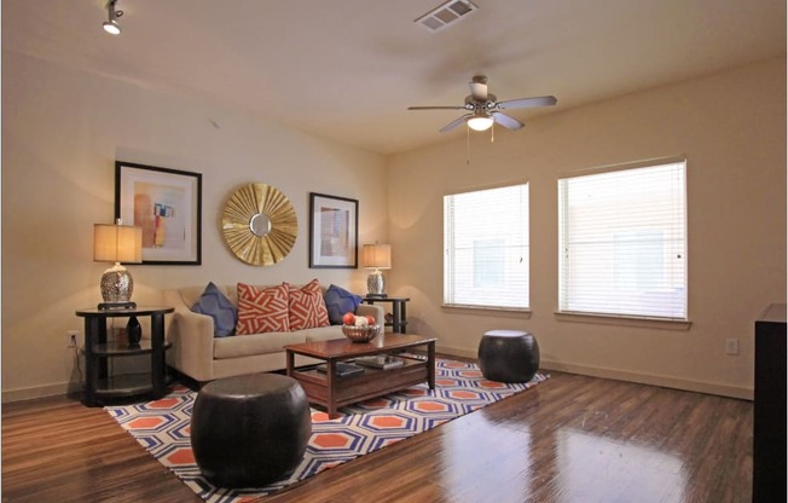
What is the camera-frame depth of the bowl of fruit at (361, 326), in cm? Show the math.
Edges: (342, 327), (379, 327)
Real span across the line of sight ≈ 29.6 cm
Span in the image = 379 - 342 = 37 px
Focal length ≈ 480 px
Depth = focal length * real span / span in the image = 480 * 29.6 / 37 = 384.0 cm
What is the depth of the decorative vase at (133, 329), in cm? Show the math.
Edges: (132, 315), (135, 346)
Real span across the line of sight ≈ 25.3 cm
Span in the image = sqrt((135 - 132)^2 + (346 - 315)^2) = 31 px
Depth = focal length * real span / span in the image = 480 * 25.3 / 31 = 391.7 cm
